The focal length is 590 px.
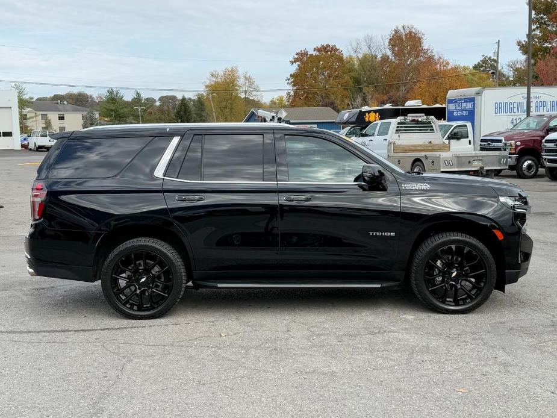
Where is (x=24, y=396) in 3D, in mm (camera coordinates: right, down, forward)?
(-1700, 1255, 3979)

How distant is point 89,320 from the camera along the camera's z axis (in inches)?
225

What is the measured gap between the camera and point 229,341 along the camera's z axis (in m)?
5.02

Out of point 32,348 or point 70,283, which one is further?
point 70,283

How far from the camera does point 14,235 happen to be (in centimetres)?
1084

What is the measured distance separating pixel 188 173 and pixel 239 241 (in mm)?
811

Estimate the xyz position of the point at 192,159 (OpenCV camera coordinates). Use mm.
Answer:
(-820, -476, 5703)

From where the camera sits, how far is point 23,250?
940 cm

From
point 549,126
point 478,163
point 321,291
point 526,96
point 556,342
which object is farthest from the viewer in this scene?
point 526,96

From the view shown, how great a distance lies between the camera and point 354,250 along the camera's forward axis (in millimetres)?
5566

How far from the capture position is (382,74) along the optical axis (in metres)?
73.4

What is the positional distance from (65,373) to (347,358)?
83.0 inches

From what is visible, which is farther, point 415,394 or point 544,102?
point 544,102

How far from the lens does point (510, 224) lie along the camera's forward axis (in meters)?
5.58

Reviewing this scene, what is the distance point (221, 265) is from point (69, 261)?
1.44m

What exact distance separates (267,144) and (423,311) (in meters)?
2.23

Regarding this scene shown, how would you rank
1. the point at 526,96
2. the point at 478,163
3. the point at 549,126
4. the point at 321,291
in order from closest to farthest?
1. the point at 321,291
2. the point at 478,163
3. the point at 549,126
4. the point at 526,96

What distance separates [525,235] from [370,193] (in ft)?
5.05

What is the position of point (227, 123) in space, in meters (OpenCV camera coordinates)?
(-0.51, -0.86, 5.97)

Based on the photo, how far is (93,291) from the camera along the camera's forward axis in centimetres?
679

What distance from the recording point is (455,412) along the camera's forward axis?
3.68 metres

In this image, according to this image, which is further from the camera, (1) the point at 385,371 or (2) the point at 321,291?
(2) the point at 321,291

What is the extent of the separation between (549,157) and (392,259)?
15.5m
